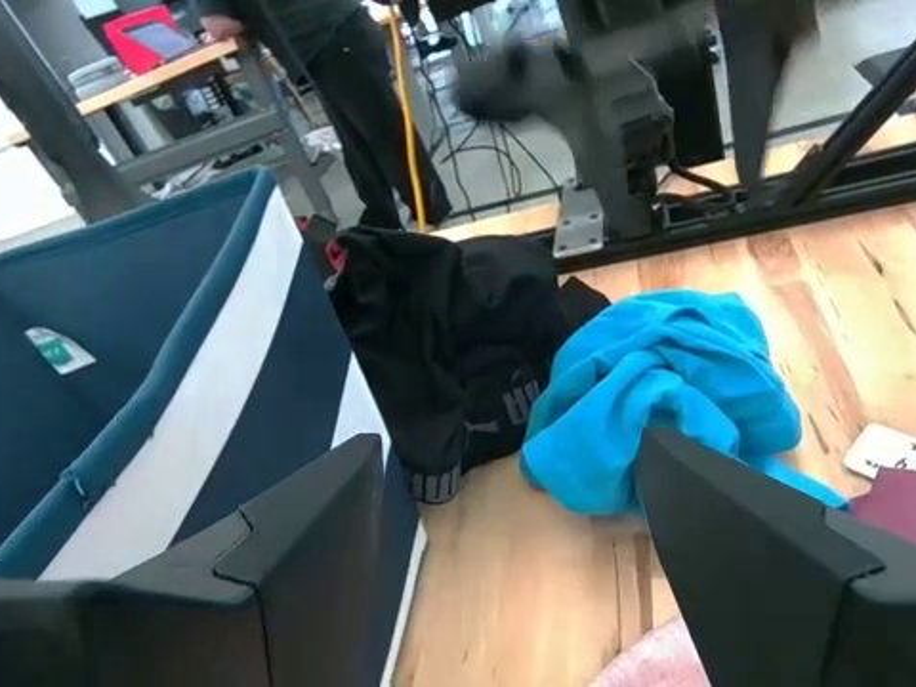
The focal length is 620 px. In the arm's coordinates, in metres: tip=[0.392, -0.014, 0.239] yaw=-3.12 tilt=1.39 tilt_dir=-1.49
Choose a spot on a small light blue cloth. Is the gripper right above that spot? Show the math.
Small light blue cloth: at (661, 363)
Going straight down, the gripper lands: below the image
Offset right in the image ≈ 0.056 m
Offset up in the image ≈ 0.205 m
Image right, in the arm's axes = (cos(yaw), sin(yaw)) = (cos(-3.12), sin(-3.12)) = (-1.000, -0.022)
Image up, in the arm's axes = (-sin(yaw), cos(yaw)) = (0.022, -1.000)
Move = offset right × image right + offset up × image up = 0.056 × (-1.000, -0.022) + 0.205 × (0.022, -1.000) = (-0.051, -0.206) m
New position = tip + move = (0.392, -0.014) + (-0.051, -0.206) = (0.341, -0.220) m
Distance to move = √((-0.051)² + (-0.206)²) = 0.212 m
Lined up (within 0.02 m)? 0.212 ≥ 0.02, so no
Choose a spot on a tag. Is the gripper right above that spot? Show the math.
Tag: at (67, 355)
Going straight down, the gripper lands: below the image
Offset right in the image ≈ -0.288 m
Offset up in the image ≈ 0.245 m
Image right, in the arm's axes = (cos(yaw), sin(yaw)) = (cos(-3.12), sin(-3.12)) = (-1.000, -0.022)
Image up, in the arm's axes = (-sin(yaw), cos(yaw)) = (0.022, -1.000)
Move = offset right × image right + offset up × image up = -0.288 × (-1.000, -0.022) + 0.245 × (0.022, -1.000) = (0.293, -0.239) m
New position = tip + move = (0.392, -0.014) + (0.293, -0.239) = (0.685, -0.253) m
Distance to move = √(0.293² + (-0.239)²) = 0.378 m
Lined up (within 0.02 m)? 0.378 ≥ 0.02, so no
